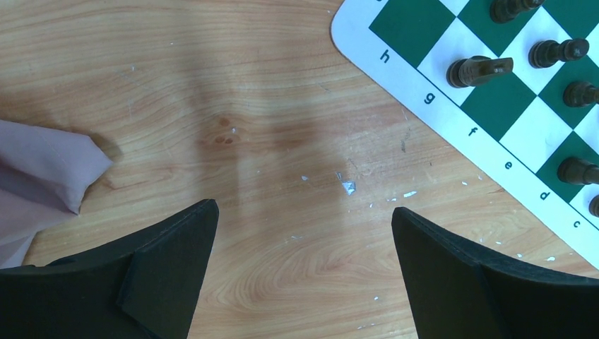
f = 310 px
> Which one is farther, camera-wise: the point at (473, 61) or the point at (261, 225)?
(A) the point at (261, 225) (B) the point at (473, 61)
A
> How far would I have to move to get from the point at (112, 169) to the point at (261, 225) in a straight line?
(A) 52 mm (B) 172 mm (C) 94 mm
C
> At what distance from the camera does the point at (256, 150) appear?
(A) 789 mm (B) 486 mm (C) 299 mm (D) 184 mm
D
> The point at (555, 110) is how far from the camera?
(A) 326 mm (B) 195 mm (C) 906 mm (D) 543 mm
B
